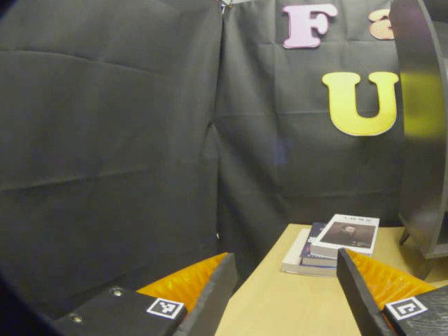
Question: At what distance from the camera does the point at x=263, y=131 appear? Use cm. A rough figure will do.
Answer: 102 cm.

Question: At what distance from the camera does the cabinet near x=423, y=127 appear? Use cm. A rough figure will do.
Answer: 40 cm.

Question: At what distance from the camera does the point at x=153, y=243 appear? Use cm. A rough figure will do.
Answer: 79 cm.

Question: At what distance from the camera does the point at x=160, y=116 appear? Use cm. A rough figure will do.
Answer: 82 cm.

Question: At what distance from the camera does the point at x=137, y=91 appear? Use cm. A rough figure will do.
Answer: 72 cm.

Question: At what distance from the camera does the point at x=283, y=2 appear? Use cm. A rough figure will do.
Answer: 91 cm.

